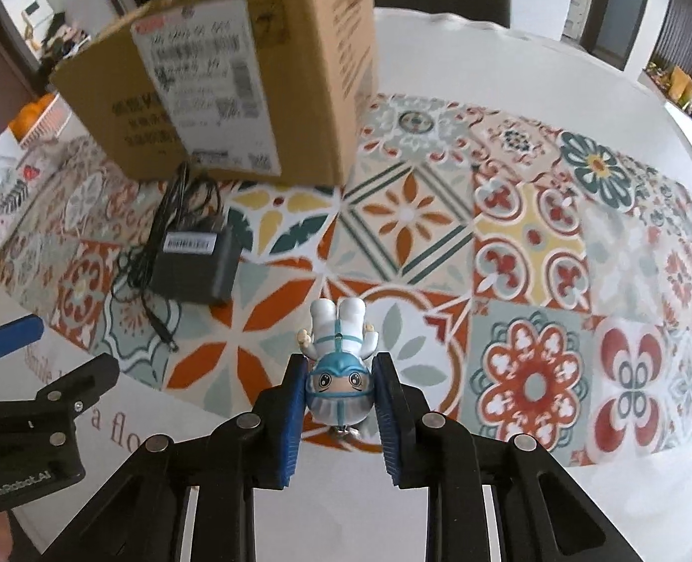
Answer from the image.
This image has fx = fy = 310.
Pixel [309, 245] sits 0.196 m from the camera.
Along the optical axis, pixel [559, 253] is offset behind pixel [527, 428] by 0.037 m.
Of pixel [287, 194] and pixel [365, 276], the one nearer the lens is pixel [365, 276].
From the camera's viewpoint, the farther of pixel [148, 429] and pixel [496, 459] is pixel [148, 429].
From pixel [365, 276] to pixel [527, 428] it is 0.135 m.
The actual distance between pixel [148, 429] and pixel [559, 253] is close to 0.307 m.
